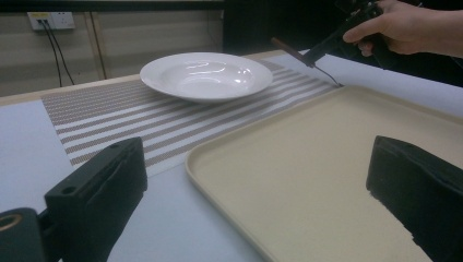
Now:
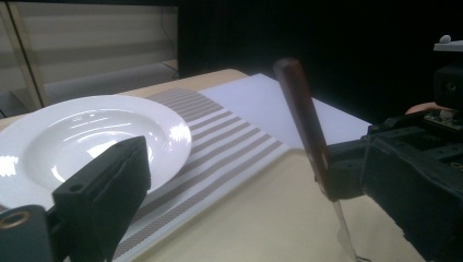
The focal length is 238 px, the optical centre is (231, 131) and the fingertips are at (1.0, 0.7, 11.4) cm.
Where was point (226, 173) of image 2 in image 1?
[297, 99]
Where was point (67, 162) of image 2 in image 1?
[186, 86]
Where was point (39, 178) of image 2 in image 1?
[173, 89]
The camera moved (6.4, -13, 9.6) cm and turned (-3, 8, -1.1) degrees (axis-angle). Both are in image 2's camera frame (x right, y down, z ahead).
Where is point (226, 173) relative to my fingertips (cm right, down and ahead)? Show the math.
In image 1: (297, 99)
Lens distortion: small
Without the rotation = (297, 99) rotated by (3, -8, 1.1) degrees = (263, 88)
Parallax in y = 88 − 173 = -85 px
Pixels from centre = 88 − 131 = -43 px
Depth = (focal length × move down − pixels from centre × move ahead) / parallax = (238 × (-13) − (-43) × 9.6) / (-85) = (-3094 − (-412.8)) / (-85) = -2681.2 / (-85) = 31.5 cm
Right of the camera = (x − centre x) × depth / focal length = (226 − 231) × 31.5 / 238 = -0.7 cm
Down from the camera = (y − centre y) × depth / focal length = (173 − 131) × 31.5 / 238 = 5.6 cm
From the fingertips = (right, down, depth) − fingertips = (-0.7, 5.6, 31.5) − (1.0, 0.7, 11.4) = (-1.7, 4.9, 20.1) cm
Between the fingers? no
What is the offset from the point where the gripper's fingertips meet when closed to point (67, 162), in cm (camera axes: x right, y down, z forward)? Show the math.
In image 1: (186, 86)
Lens distortion: small
Without the rotation = (186, 86) rotated by (3, -8, 1.1) degrees = (151, 70)
Parallax in y = 70 − 162 = -92 px
Pixels from centre = 70 − 131 = -61 px
Depth = (focal length × move down − pixels from centre × move ahead) / parallax = (238 × (-13) − (-61) × 9.6) / (-92) = (-3094 − (-585.6)) / (-92) = -2508.4 / (-92) = 27.3 cm
Right of the camera ≈ -19.1 cm
Down from the camera ≈ 3.6 cm
From the fingertips = (right, down, depth) − fingertips = (-19.1, 3.6, 27.3) − (1.0, 0.7, 11.4) = (-20.1, 2.9, 15.9) cm
Between the fingers? no
